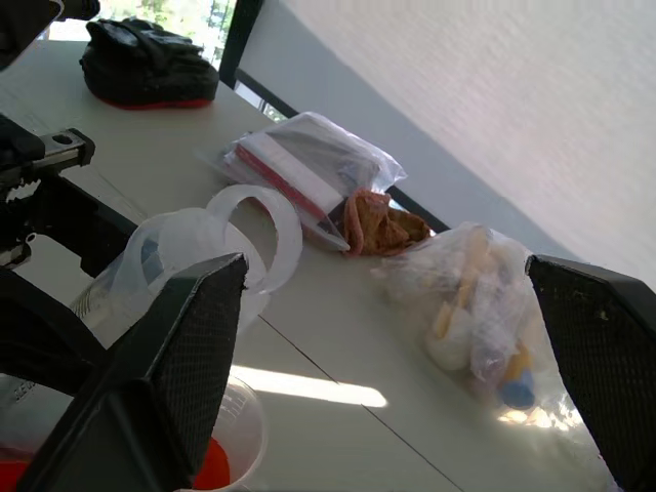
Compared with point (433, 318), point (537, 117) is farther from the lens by 27 centimetres.
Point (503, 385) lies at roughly 45 centimetres from the camera.
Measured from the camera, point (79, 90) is 64 centimetres away.
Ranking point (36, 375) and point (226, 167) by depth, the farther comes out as point (226, 167).
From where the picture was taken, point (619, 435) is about 7 centimetres away.
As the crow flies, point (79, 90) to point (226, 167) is 30 centimetres.
